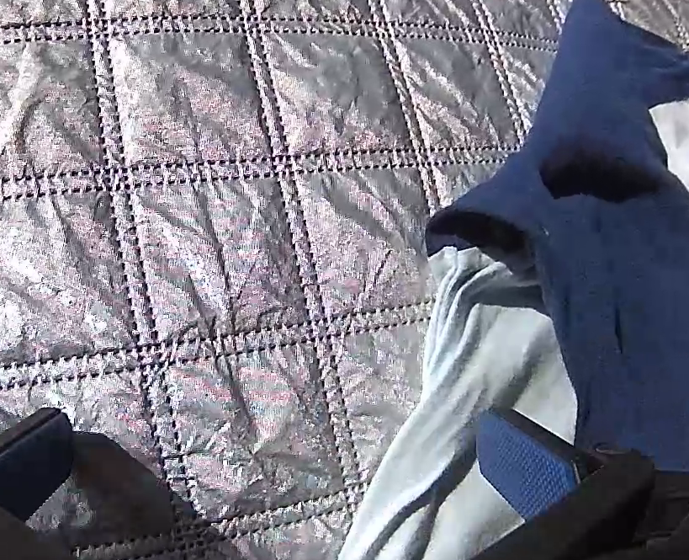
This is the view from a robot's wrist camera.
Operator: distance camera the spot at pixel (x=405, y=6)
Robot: Close to 22.5 cm.
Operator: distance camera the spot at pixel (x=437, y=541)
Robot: Close to 18.7 cm.
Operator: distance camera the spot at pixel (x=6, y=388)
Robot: Close to 14.5 cm.
